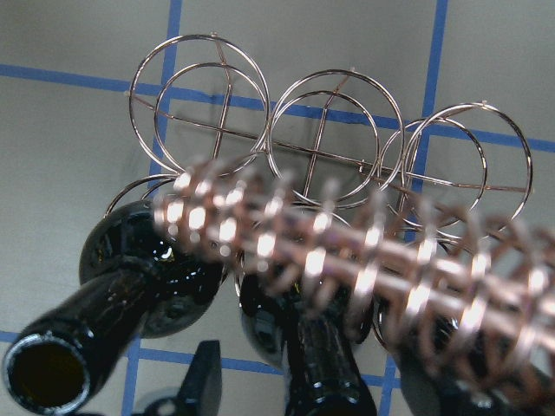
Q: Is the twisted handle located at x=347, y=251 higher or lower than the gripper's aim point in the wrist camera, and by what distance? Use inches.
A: up by 1.9in
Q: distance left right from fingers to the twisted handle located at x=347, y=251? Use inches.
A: right by 0.3in
